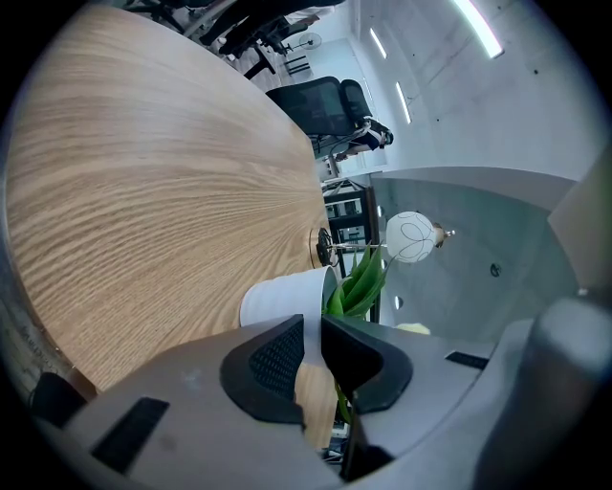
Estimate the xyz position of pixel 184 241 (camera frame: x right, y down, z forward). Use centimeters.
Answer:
(-10.2, -0.3, 9.7)

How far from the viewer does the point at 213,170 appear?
5.10 inches

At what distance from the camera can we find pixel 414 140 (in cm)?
312.7

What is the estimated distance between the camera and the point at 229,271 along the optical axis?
14.0cm

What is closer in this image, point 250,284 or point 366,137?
point 250,284

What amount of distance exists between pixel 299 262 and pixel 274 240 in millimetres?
107

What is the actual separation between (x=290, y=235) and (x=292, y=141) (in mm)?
301

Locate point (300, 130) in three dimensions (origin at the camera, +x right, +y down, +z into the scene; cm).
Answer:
(-3.1, -44.1, 47.4)

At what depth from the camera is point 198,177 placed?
0.367 feet

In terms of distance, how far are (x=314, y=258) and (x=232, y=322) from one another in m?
0.295

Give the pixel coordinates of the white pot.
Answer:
[277, 301]

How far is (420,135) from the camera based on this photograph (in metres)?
2.926

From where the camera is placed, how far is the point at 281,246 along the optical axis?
0.842 feet

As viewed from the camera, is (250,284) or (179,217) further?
(250,284)

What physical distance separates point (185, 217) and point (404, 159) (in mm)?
5366

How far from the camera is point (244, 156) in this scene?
178 mm

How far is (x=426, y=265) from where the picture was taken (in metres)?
3.813

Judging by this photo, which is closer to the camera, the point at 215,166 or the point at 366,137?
the point at 215,166
